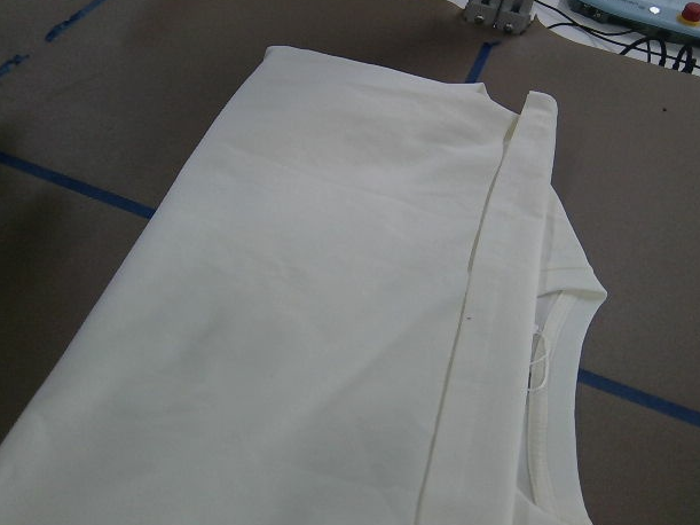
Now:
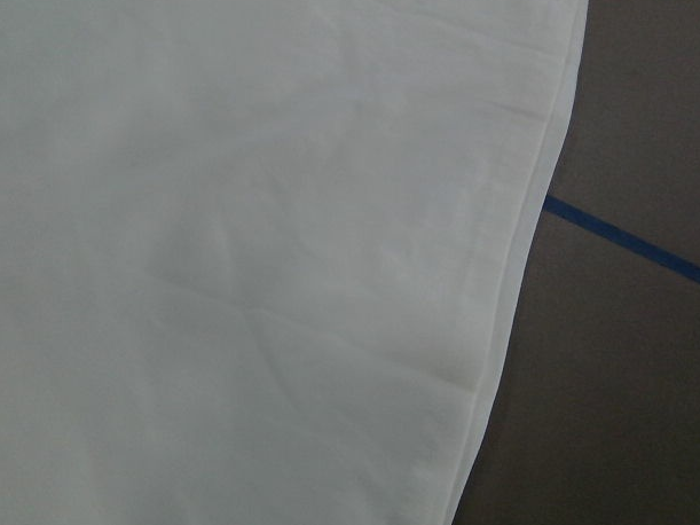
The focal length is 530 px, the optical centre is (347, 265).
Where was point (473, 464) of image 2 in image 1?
out of view
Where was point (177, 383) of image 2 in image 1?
out of view
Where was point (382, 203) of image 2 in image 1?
[479, 405]
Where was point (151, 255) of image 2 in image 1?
[294, 472]
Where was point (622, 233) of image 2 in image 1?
[692, 412]
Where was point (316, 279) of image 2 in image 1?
[435, 482]
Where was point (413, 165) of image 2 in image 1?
[499, 367]
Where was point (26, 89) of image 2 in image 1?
[181, 333]
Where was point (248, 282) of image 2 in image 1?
[378, 491]
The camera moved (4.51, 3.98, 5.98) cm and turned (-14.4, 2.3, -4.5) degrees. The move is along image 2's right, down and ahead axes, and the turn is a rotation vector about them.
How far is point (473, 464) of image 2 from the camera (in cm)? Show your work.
Match in image 1: out of view, so can't triangulate
Estimated depth: about 23.9 cm
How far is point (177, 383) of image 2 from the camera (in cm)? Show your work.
Match in image 1: out of view, so can't triangulate
Estimated depth: about 23.3 cm
